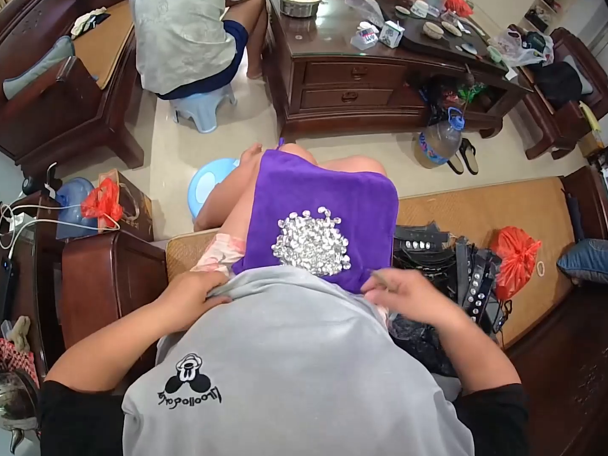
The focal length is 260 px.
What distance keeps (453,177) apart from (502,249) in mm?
718

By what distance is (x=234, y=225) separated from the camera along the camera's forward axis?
0.440 metres

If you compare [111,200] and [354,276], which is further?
[111,200]

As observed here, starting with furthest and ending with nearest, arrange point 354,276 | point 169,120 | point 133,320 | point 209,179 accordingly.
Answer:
1. point 169,120
2. point 209,179
3. point 354,276
4. point 133,320

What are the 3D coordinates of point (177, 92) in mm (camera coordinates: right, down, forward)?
(-502, -548, 854)

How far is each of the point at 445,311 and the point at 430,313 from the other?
22mm

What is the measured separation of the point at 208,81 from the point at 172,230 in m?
0.654

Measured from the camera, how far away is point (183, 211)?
1071 millimetres

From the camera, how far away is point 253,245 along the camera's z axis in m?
0.412

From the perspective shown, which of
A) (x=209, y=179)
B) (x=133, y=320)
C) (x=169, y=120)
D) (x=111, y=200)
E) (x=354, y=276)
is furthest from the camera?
(x=169, y=120)

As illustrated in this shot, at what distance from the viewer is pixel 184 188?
42.86 inches

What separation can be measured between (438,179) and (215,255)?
3.836 feet

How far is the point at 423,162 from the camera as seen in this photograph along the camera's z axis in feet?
3.993

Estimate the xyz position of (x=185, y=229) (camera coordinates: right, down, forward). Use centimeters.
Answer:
(-52.0, 0.5, 106.2)

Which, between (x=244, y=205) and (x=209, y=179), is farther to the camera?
(x=209, y=179)

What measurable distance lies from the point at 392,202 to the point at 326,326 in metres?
0.275

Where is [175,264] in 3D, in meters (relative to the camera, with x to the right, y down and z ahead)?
(-0.310, 0.089, 0.573)

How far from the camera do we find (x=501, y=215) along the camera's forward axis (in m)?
0.725

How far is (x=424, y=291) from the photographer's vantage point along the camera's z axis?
0.332 metres

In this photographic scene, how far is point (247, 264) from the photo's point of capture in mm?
401

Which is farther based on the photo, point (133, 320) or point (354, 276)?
point (354, 276)

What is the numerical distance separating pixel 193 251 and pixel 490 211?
0.924 meters

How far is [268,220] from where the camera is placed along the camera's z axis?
1.398 ft
